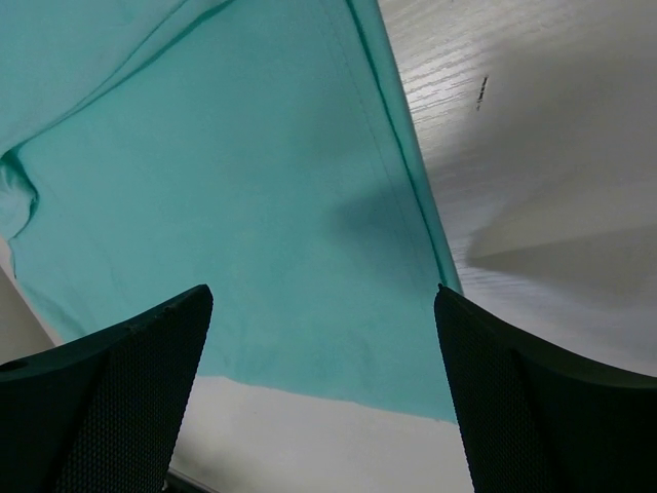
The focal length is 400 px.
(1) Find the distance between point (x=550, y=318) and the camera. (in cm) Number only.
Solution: 14.6
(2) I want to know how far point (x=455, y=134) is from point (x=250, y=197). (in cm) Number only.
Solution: 11.2
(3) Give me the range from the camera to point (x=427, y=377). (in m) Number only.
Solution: 0.195
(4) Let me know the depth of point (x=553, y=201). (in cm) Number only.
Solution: 12.8
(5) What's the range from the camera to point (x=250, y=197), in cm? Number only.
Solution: 20.8
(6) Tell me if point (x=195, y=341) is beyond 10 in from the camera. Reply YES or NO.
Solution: NO
